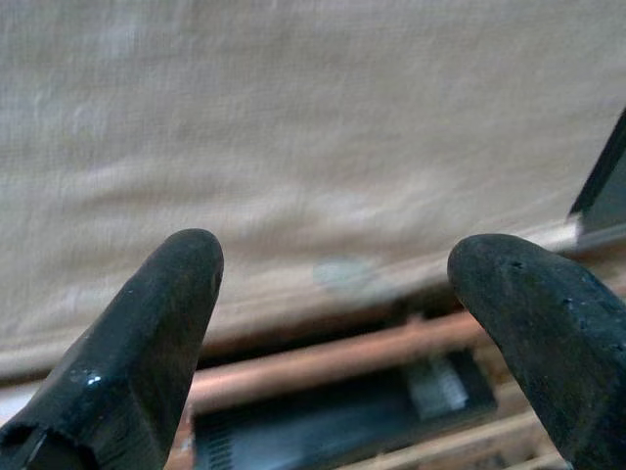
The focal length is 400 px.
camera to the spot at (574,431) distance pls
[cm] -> 6.4 cm
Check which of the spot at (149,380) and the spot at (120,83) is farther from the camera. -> The spot at (120,83)
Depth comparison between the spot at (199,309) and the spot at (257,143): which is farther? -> The spot at (257,143)
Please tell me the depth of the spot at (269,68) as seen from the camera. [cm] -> 13.5 cm
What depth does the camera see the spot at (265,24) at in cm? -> 12.7 cm
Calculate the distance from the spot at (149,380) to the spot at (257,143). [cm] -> 10.5 cm
